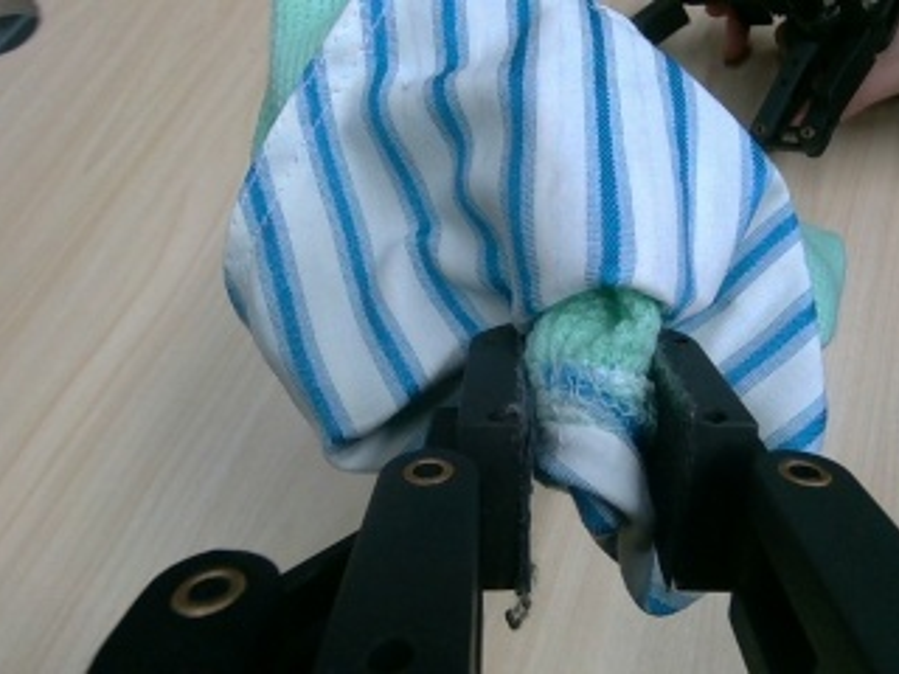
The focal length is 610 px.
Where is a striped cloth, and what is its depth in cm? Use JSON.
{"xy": [501, 167], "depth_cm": 9.4}
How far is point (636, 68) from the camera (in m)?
0.096
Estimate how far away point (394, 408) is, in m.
0.108
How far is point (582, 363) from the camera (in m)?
0.090
